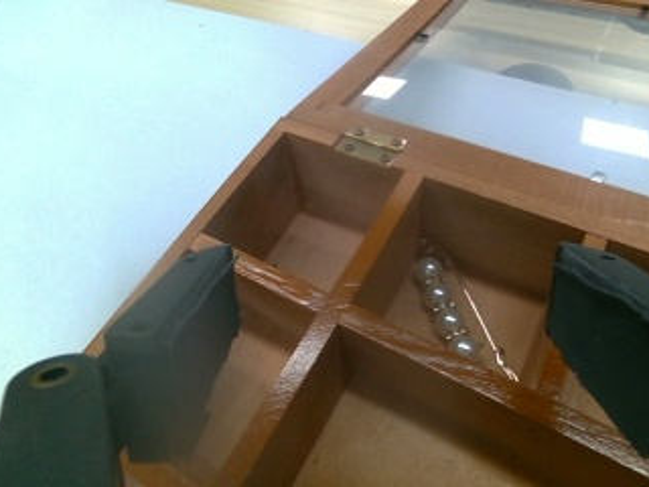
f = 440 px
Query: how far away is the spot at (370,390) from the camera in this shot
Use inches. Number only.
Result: 6.6
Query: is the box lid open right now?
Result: Yes, the lid with the clear panel is swung open.
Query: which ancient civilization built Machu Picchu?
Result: The Inca
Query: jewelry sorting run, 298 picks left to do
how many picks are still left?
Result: 298 picks
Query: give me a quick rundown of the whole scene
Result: A brown wooden box with several compartments sits on a pale blue surface, its clear-paneled lid folded back. One compartment holds a metal pin with a row of pearl-like beads, and two dark gripper fingers are over the box.
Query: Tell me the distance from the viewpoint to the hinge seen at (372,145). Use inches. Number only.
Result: 6.8
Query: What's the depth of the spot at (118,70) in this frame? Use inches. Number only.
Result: 12.5
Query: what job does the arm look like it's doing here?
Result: It looks like the gripper is reaching into a compartmented wooden box, either to pick up or put down the pearl-beaded pin.
